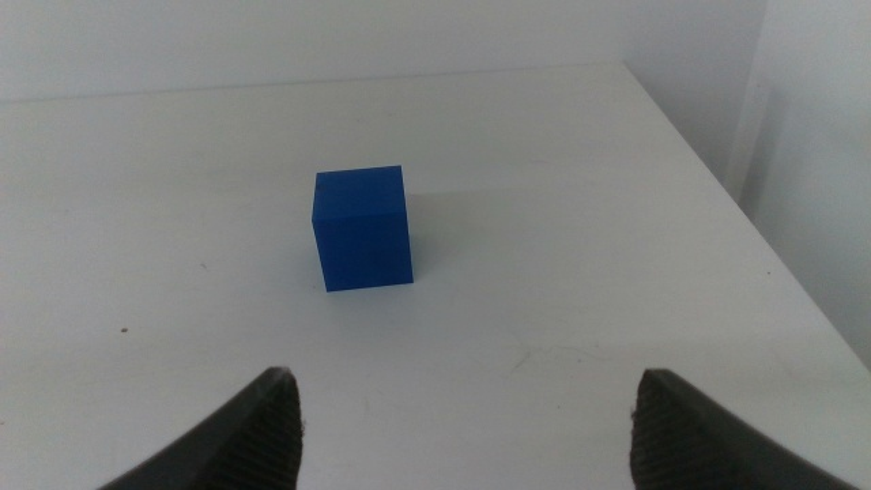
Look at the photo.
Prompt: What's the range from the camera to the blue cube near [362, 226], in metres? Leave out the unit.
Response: 0.329

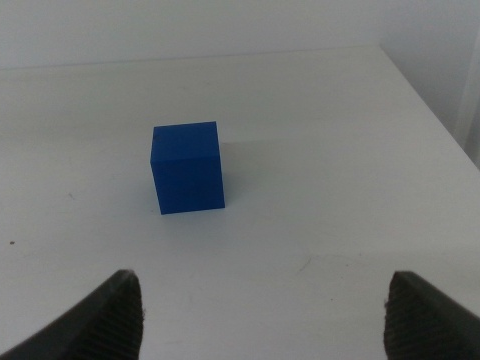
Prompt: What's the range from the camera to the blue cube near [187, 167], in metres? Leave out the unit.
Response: 0.329

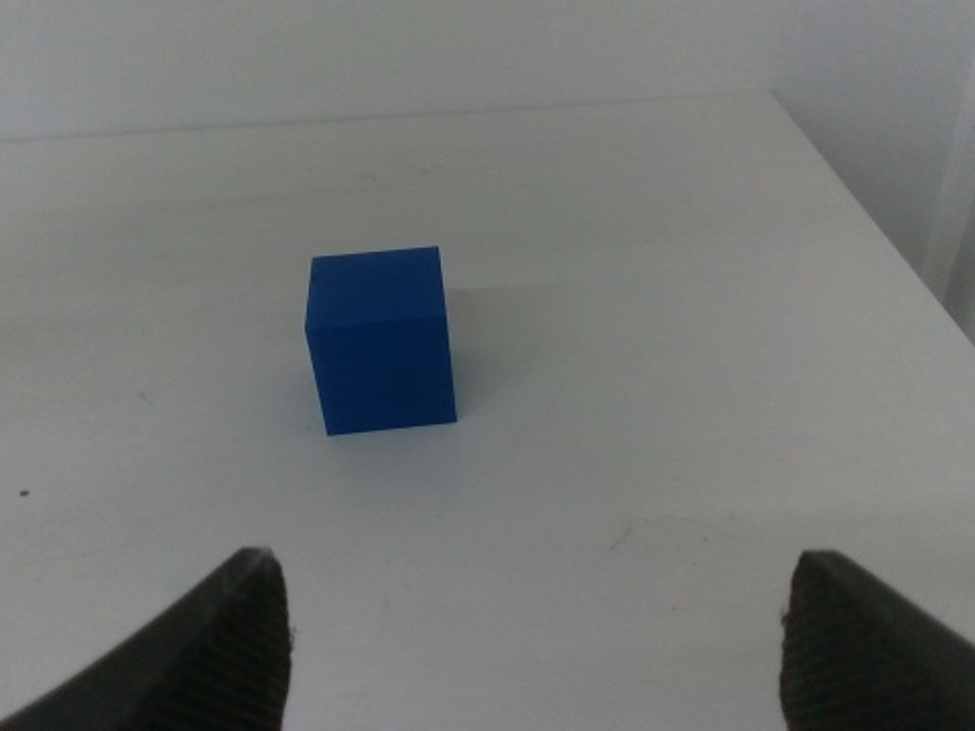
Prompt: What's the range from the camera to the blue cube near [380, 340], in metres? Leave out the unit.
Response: 0.330

